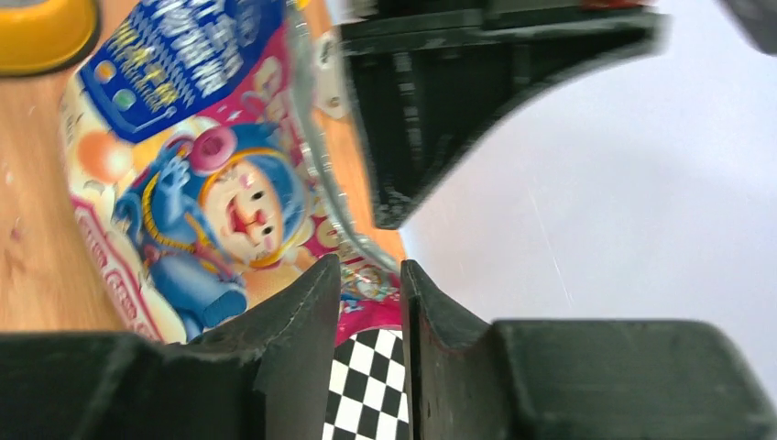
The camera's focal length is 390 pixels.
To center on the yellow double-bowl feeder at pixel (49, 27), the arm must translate left.
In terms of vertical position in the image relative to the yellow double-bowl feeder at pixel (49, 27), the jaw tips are further down.
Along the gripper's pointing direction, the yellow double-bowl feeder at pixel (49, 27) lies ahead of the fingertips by 0.285 metres.
